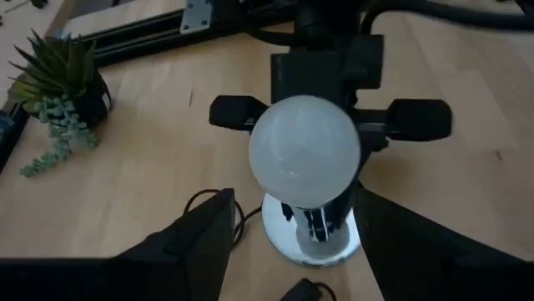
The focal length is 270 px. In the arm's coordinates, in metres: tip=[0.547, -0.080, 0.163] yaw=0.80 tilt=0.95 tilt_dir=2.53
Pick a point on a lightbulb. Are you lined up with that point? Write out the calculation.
Lightbulb: pixel (304, 150)
Going straight down, the gripper lands at: (319, 269)
Offset right in the image ≈ 0.005 m (as if seen from straight overhead; perspective puts the point's pixel left of the landing spot)
Offset up in the image ≈ 0.028 m
Image right, in the arm's axes = (cos(yaw), sin(yaw)) = (cos(0.80), sin(0.80)) = (0.697, 0.717)
Image up, in the arm's axes = (-sin(yaw), cos(yaw)) = (-0.717, 0.697)
Move = offset right × image right + offset up × image up = 0.005 × (0.697, 0.717) + 0.028 × (-0.717, 0.697) = (-0.017, 0.023) m
New position = tip + move = (0.547, -0.080) + (-0.017, 0.023) = (0.530, -0.057) m
Distance to move = √((-0.017)² + 0.023²) = 0.029 m
Lined up (within 0.02 m)? 0.029 ≥ 0.02, so no
